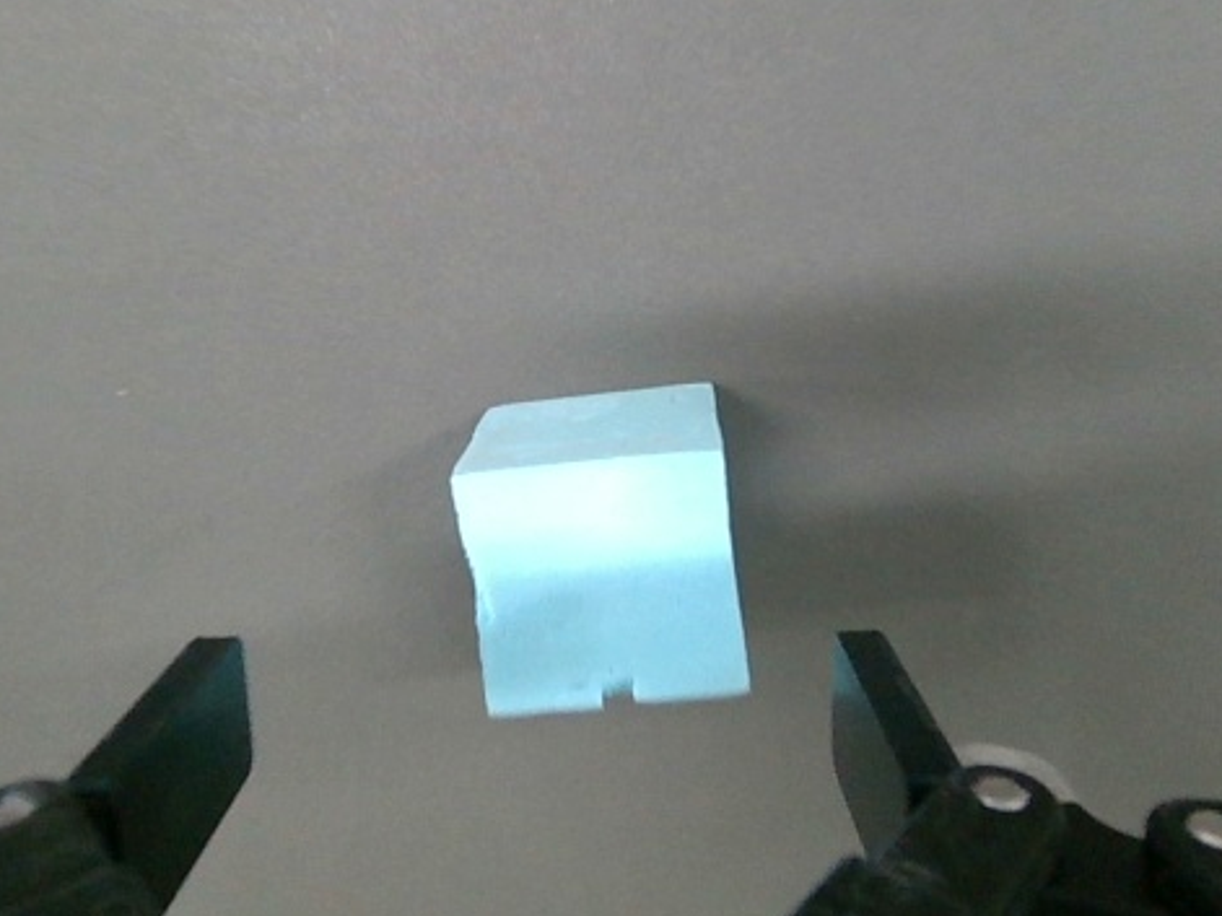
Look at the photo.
To grasp the block at (605, 556), what opening width is needed? -> 57 mm.
What distance is the block at (605, 556) from the camera at? -> 214 mm.
